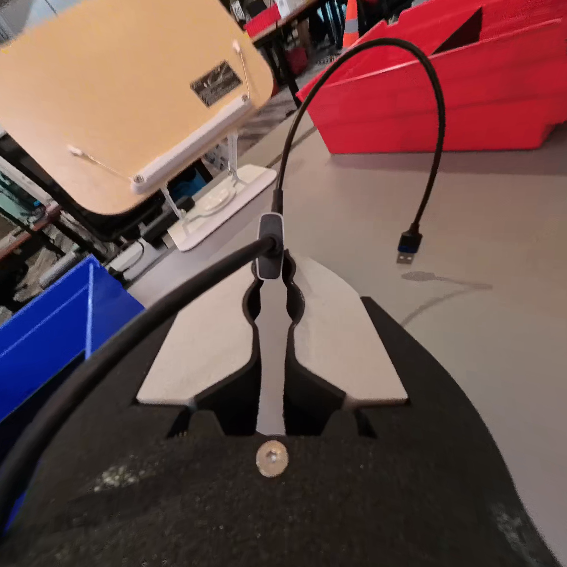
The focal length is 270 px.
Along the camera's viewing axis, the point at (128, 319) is 292mm out.
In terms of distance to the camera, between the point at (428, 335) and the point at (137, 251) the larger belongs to the point at (137, 251).
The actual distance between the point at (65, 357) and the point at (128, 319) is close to 152mm.
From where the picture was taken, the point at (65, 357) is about 358mm away.
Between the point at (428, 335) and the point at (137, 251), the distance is 561mm.
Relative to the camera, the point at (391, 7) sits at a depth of 2121mm.
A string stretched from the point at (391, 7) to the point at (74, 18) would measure 2869mm.
